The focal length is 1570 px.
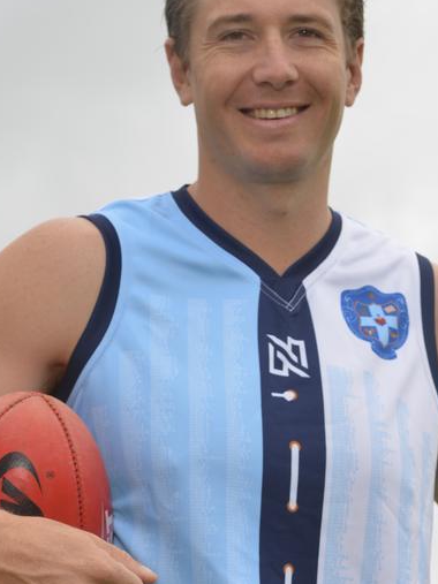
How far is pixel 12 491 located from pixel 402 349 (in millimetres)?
1248

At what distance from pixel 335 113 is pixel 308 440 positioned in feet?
3.12

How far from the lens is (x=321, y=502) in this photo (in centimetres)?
392

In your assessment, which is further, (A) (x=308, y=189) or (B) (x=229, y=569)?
(A) (x=308, y=189)

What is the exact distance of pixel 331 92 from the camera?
169 inches

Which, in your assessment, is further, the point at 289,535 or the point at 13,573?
the point at 289,535

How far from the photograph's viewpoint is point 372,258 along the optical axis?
4505 millimetres

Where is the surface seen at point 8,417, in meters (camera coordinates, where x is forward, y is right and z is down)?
(3.68, -0.50, 0.30)

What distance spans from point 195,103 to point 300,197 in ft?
1.31

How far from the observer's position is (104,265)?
4082mm

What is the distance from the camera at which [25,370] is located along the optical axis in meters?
3.92

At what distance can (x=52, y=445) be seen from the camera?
3637 millimetres

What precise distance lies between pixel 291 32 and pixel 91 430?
1.25 m

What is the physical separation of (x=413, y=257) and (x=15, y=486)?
154 cm

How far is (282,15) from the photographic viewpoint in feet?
14.1

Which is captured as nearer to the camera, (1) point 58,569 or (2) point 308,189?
(1) point 58,569

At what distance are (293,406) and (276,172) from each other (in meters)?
0.69

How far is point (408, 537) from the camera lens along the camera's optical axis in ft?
13.4

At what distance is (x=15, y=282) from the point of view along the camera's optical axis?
399 cm

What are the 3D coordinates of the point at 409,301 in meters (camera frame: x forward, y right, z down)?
(4.43, 0.54, 0.03)

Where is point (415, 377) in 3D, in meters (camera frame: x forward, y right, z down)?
(4.28, 0.54, 0.23)
